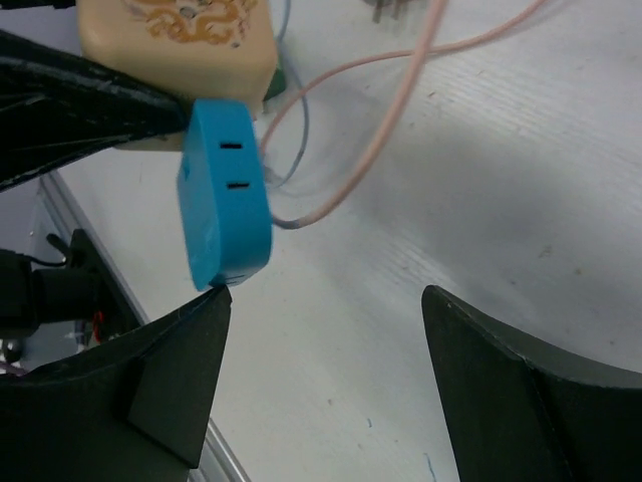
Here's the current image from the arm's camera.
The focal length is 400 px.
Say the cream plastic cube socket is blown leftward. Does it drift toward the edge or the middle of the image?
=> The edge
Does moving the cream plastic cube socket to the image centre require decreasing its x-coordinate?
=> No
